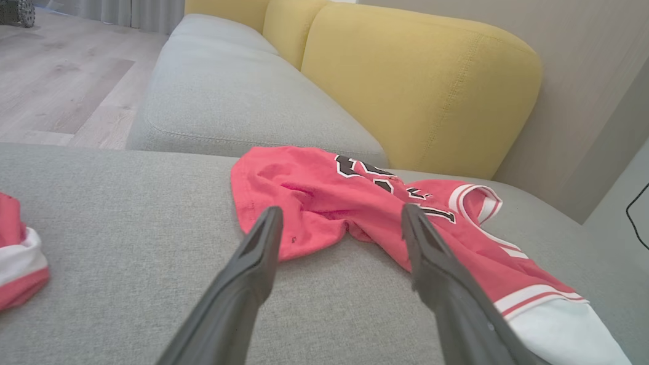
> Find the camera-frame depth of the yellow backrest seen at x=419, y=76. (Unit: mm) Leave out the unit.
736
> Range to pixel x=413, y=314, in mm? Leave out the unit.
249
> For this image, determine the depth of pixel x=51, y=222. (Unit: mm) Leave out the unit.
244
